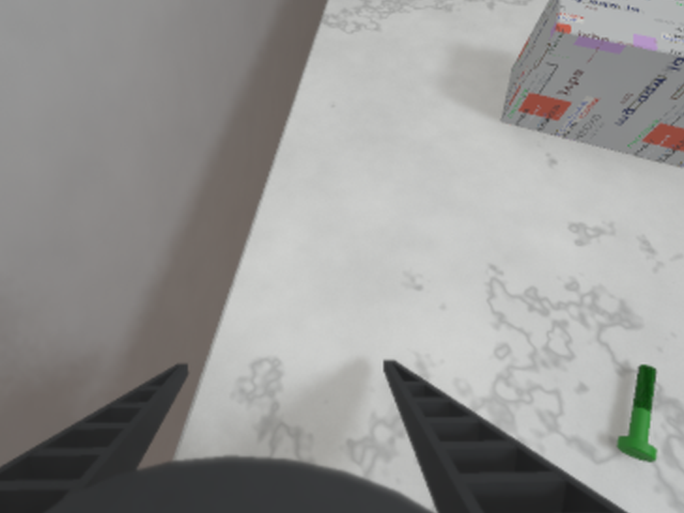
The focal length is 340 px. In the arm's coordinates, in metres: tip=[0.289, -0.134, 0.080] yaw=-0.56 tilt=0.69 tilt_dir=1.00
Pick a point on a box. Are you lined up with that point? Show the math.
Box: at (645, 70)
Going straight down, the gripper lands at: (286, 371)
Error right in the picture ≈ 0.192 m
Error up in the picture ≈ 0.143 m
Picture right, in the arm's axes = (cos(yaw), sin(yaw)) = (cos(-0.56), sin(-0.56)) = (0.847, -0.531)
Picture up, in the arm's axes = (-sin(yaw), cos(yaw)) = (0.531, 0.847)
Move = error right × picture right + error up × picture up = 0.192 × (0.847, -0.531) + 0.143 × (0.531, 0.847) = (0.239, 0.019) m
New position = tip + move = (0.289, -0.134) + (0.239, 0.019) = (0.528, -0.115) m
Distance to move = √(0.239² + 0.019²) = 0.240 m
Lined up (within 0.02 m)? 0.240 ≥ 0.02, so no
